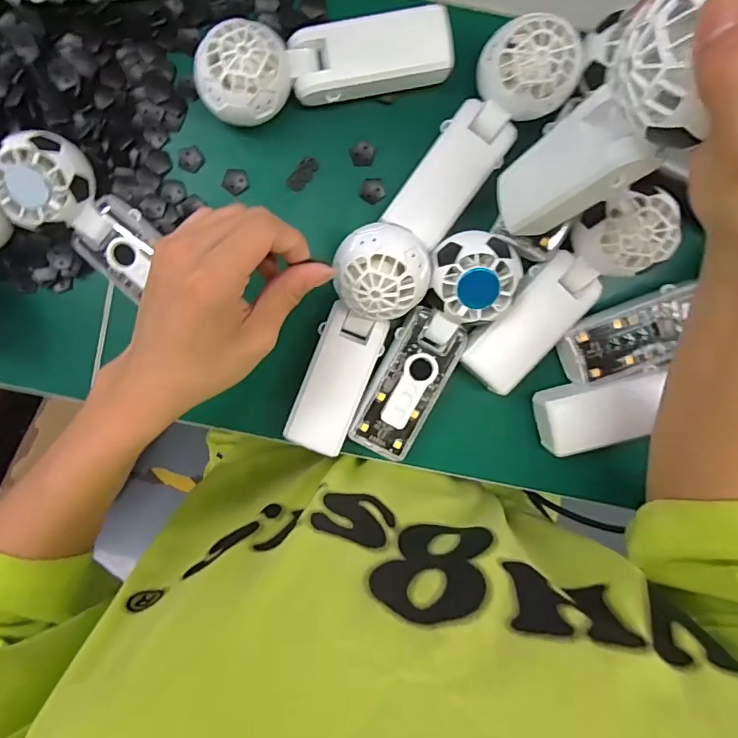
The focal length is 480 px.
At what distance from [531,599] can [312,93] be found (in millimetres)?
333

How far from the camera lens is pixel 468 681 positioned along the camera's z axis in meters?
0.199

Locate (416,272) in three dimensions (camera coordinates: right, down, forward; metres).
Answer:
(0.029, -0.062, 0.304)

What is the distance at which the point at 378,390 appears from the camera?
0.355 m

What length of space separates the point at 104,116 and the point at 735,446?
0.446 metres

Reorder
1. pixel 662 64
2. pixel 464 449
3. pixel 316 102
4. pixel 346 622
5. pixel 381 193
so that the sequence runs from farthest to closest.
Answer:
1. pixel 464 449
2. pixel 381 193
3. pixel 316 102
4. pixel 346 622
5. pixel 662 64

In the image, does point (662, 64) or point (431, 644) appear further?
point (431, 644)

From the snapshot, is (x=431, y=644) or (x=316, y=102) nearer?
(x=431, y=644)

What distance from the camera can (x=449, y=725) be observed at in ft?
0.597

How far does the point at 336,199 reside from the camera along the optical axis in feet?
1.177

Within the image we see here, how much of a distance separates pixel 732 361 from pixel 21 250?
450 millimetres

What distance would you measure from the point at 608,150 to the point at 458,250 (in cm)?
10.2

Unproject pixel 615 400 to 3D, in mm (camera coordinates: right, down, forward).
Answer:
(168, 20, 357)

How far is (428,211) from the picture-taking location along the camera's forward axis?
1.108ft

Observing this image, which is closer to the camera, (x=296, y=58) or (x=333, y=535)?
(x=333, y=535)

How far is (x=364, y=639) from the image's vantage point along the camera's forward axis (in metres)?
0.208

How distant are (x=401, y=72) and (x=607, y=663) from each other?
351mm

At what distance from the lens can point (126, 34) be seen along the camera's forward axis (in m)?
0.309

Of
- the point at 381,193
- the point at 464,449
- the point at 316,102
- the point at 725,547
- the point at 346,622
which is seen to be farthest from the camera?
the point at 464,449

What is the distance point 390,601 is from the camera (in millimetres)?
236

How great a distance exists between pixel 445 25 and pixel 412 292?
0.614ft

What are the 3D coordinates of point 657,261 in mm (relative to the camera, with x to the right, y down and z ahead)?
(189, -73, 338)

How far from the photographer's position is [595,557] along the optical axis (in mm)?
322
